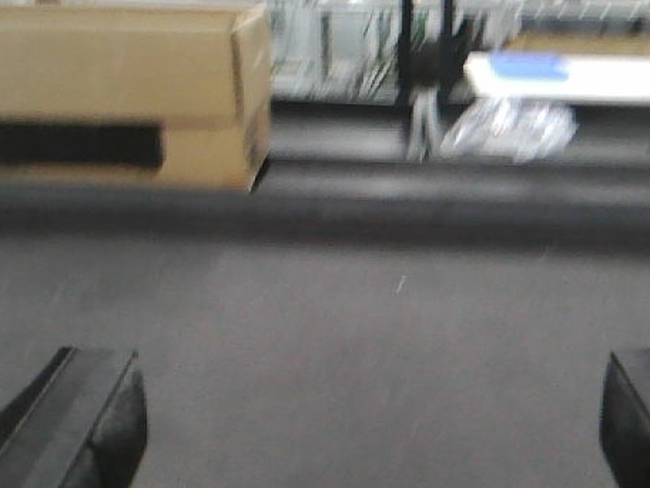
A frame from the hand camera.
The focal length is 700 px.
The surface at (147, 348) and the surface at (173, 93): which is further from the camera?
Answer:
surface at (173, 93)
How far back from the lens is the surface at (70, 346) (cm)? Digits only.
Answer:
71
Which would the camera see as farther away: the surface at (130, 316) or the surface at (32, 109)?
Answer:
surface at (32, 109)
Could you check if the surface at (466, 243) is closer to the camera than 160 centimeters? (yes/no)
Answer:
Yes.
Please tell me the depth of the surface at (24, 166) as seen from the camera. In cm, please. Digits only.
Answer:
99
